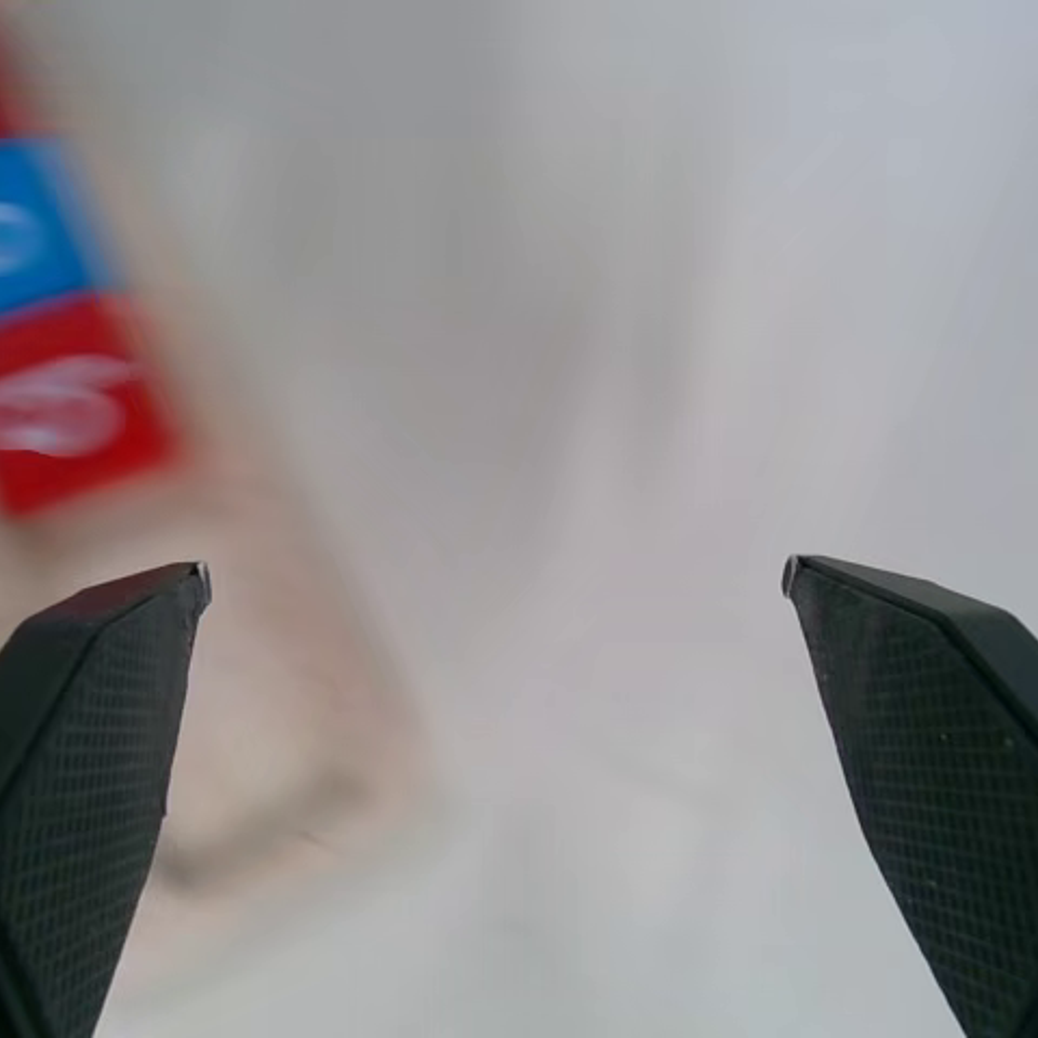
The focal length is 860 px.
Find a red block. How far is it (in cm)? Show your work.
Pixel: (50, 390)
Endpoints: (24, 312), (89, 489)
Size in pixels = sqrt((89 - 24)**2 + (489 - 312)**2) = 189 px
Physical size ~ 3.3 cm
Depth = focal length * physical size / size in pixels = 860 * 3.3 / 189 = 15.0 cm
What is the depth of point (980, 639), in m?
0.072
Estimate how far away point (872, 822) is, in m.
0.084
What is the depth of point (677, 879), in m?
0.142
